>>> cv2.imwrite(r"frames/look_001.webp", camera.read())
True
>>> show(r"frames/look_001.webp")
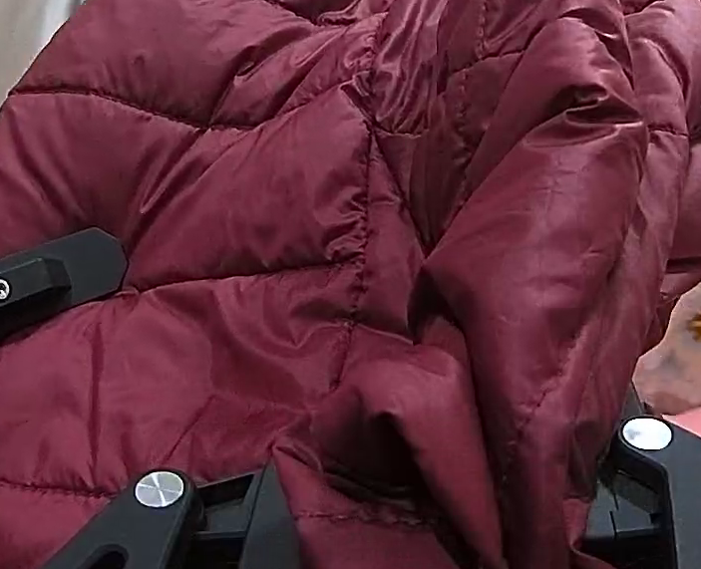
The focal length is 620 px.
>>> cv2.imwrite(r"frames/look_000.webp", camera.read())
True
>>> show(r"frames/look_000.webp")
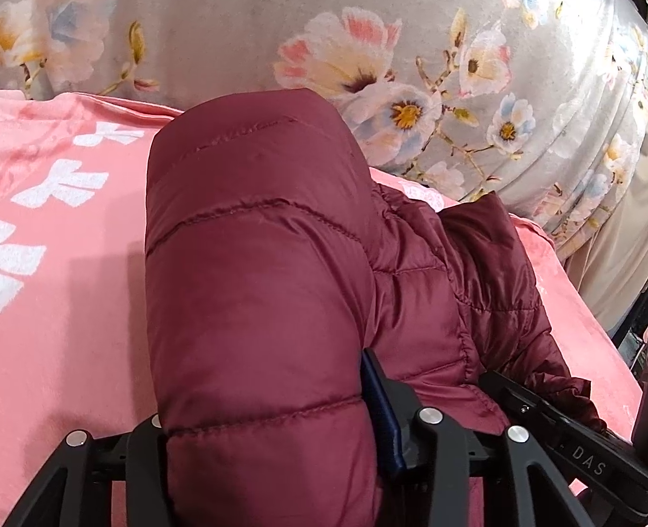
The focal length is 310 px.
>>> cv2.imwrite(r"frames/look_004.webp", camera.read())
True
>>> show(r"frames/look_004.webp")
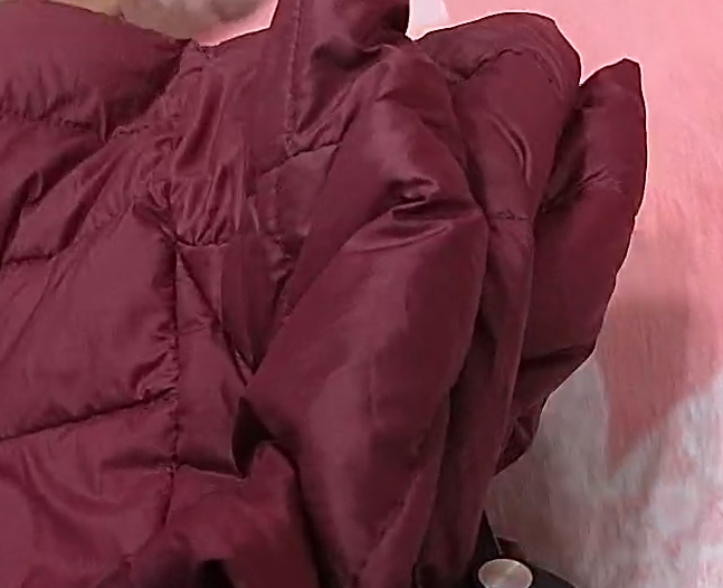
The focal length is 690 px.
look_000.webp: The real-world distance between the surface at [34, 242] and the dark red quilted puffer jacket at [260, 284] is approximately 244 mm.
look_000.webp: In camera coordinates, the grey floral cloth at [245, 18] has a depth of 328 mm.
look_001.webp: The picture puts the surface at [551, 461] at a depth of 73 mm.
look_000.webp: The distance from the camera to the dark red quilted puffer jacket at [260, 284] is 71 mm.
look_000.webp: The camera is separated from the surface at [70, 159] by 272 mm.
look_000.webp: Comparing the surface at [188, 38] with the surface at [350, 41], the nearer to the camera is the surface at [188, 38].
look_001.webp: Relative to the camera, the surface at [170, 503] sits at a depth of 78 mm.
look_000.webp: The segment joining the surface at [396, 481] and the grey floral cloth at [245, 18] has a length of 501 mm.
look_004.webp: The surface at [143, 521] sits 120 mm from the camera.
